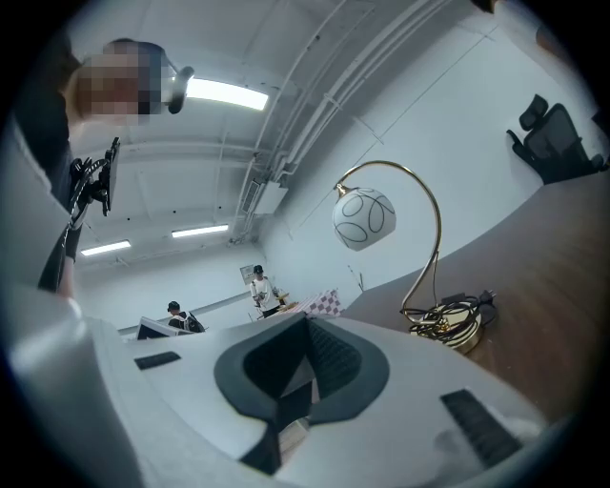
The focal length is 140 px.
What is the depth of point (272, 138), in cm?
232.4
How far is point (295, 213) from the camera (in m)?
3.044
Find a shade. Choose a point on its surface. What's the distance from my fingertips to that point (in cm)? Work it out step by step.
Where the fingertips would meet: at (296, 308), depth ≈ 10.7 cm
Shade: at (362, 218), depth ≈ 21.8 cm
Ahead = object depth - fingertip depth = 21.8 - 10.7 = 11.1 cm
Right of the fingertips ≈ 9.8 cm
Down from the fingertips ≈ -8.9 cm
Total distance = √(ahead² + right² + down²) = √(11.1² + 9.8² + (-8.9)²) = 17.3 cm
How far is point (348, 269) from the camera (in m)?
2.273
